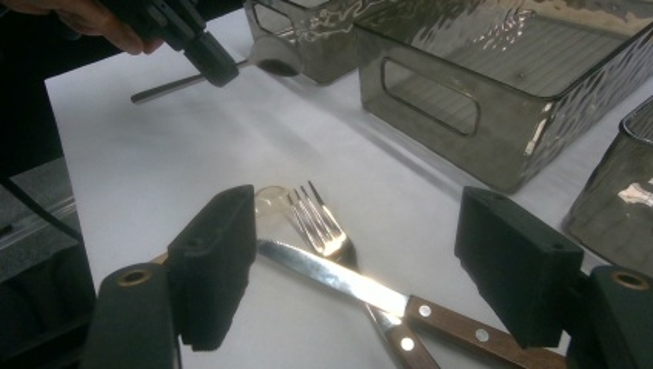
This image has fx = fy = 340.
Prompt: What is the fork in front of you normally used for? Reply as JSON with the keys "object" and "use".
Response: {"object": "fork", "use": "picking up and eating food"}

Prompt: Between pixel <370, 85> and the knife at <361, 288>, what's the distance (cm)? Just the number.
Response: 16.6

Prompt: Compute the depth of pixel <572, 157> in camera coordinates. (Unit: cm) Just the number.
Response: 23.5

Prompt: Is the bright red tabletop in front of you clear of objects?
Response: The tabletop is white, and it has objects on it.

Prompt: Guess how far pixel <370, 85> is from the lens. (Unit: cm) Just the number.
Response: 27.4

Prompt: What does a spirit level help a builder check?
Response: It shows whether a surface is perfectly horizontal or vertical.

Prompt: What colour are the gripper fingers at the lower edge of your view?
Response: Black

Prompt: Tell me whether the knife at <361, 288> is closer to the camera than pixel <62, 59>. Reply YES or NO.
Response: YES.

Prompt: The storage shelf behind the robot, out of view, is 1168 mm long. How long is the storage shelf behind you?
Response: 1168 mm

